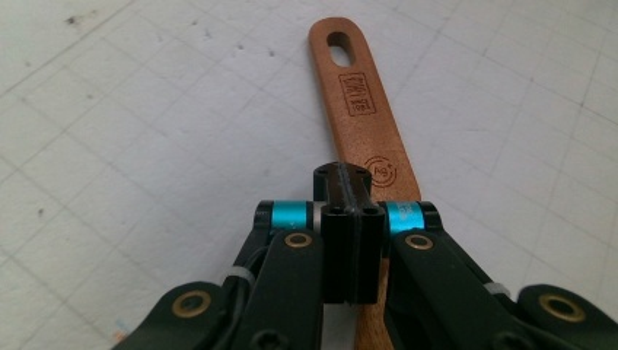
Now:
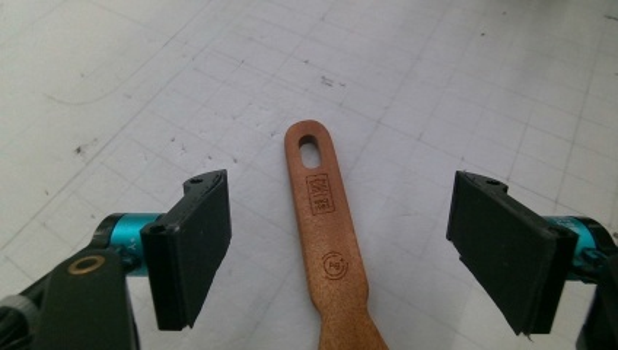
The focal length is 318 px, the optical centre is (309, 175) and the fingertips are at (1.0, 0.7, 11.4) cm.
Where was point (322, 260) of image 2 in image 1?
[366, 165]
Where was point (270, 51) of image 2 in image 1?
out of view
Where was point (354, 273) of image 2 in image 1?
[405, 180]
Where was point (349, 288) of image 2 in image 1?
[399, 196]
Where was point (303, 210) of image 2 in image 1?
[339, 110]
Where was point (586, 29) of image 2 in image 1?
out of view
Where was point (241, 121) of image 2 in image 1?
[278, 13]
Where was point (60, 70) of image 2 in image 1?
out of view
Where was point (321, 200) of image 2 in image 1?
[359, 101]
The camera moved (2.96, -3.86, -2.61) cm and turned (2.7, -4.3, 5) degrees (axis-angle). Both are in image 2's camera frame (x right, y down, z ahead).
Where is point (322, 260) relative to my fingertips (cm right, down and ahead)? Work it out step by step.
Match in image 1: (366, 165)
Lens distortion: small
With the camera's turn undone = (366, 165) rotated by (-2.7, 4.3, -5) degrees = (390, 174)
Disparity in y = 174 − 260 = -86 px
Pixels from centre = 174 − 175 = -1 px
Depth = (focal length × move down − pixels from centre × move ahead) ÷ disparity = (318 × (-3.86) − (-1) × (-2.61)) ÷ (-86) = (-1227.48 − 2.61) ÷ (-86) = -1230.09 ÷ (-86) = 14.3 cm
Right of the camera = (x − centre x) × depth ÷ focal length = (322 − 309) × 14.3 ÷ 318 = 0.6 cm
Down from the camera = (y − centre y) × depth ÷ focal length = (260 − 175) × 14.3 ÷ 318 = 3.8 cm
Offset = (right, down, depth) − fingertips = (0.6, 3.8, 14.3) − (1.0, 0.7, 11.4) = (-0.4, 3.1, 2.9) cm
Between the fingers? no
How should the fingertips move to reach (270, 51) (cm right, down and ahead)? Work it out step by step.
Match in image 1: out of view, so can't triangulate
Depth by eye ≈ 20.6 cm
Right of the camera = (x − centre x) × depth ÷ focal length = (270 − 309) × 20.6 ÷ 318 = -2.5 cm
Down from the camera = (y − centre y) × depth ÷ focal length = (51 − 175) × 20.6 ÷ 318 = -8.0 cm
Offset = (right, down, depth) − fingertips = (-2.5, -8.0, 20.6) − (1.0, 0.7, 11.4) = (-3.5, -8.7, 9.2) cm
Between the fingers? no
